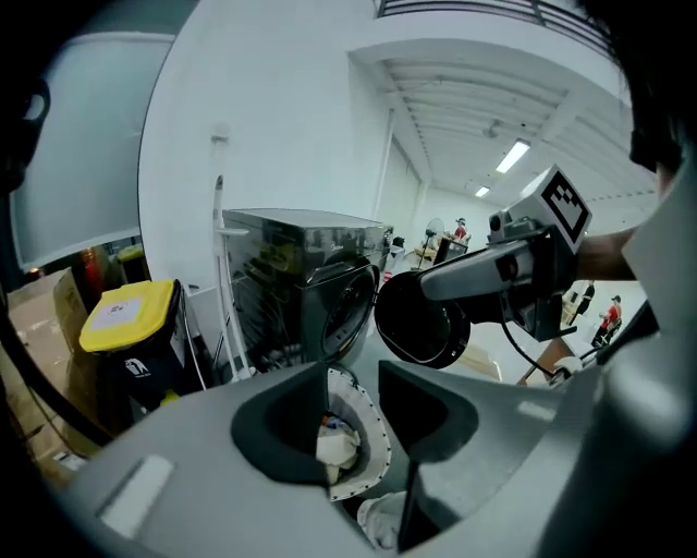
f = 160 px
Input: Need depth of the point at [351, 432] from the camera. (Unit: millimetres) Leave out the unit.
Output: 489
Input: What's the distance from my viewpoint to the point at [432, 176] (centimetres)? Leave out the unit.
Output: 448.6
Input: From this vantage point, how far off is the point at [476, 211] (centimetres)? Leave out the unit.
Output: 439.7
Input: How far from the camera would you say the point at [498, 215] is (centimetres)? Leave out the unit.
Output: 13.5
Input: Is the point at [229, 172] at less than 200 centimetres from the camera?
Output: yes
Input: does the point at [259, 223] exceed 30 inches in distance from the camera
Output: no
